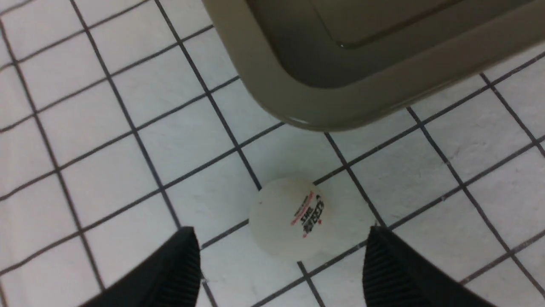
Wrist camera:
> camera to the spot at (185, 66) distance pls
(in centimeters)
24.2 centimeters
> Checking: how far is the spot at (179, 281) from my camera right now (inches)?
3.7 inches
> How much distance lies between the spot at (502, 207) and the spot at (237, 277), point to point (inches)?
5.7 inches
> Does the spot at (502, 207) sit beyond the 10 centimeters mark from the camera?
Yes
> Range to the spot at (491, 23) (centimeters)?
14.2 centimeters
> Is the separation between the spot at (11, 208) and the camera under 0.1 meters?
No
